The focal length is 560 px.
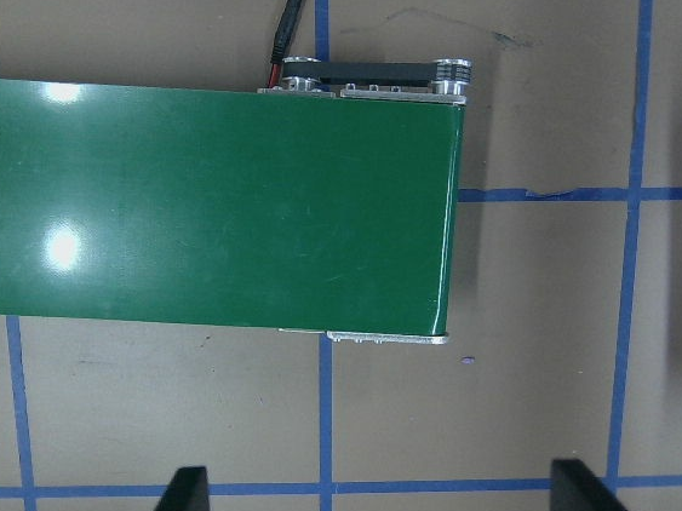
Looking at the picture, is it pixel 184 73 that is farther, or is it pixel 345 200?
pixel 184 73

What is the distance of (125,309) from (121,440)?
5.73 inches

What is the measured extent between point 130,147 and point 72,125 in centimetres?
3.8

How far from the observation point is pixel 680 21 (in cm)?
41.1

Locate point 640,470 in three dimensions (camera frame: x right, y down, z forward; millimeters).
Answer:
(248, 178, 460)

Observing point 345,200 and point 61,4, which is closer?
point 345,200

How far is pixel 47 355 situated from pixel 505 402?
14.37 inches

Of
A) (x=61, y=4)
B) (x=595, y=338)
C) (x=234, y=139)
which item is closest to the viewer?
(x=234, y=139)

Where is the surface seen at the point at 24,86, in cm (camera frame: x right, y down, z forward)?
(-19.4, -10.4, 34.4)

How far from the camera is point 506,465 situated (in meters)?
0.457

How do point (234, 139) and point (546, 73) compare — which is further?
point (546, 73)

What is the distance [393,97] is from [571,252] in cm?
19.4

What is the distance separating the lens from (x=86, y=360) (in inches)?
17.22

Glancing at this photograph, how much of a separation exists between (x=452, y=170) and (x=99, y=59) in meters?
0.264

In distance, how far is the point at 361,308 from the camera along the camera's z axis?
0.365 m

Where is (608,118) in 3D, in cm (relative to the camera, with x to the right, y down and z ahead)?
(20.0, -10.3, 41.9)

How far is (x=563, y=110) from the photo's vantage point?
0.418 meters

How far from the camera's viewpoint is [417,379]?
0.445 m

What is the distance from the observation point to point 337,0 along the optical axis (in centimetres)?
40.3

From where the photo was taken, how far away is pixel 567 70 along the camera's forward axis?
0.414m

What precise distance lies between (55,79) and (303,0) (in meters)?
0.189

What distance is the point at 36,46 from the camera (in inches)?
15.85

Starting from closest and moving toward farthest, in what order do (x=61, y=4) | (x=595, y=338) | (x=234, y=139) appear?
(x=234, y=139)
(x=61, y=4)
(x=595, y=338)
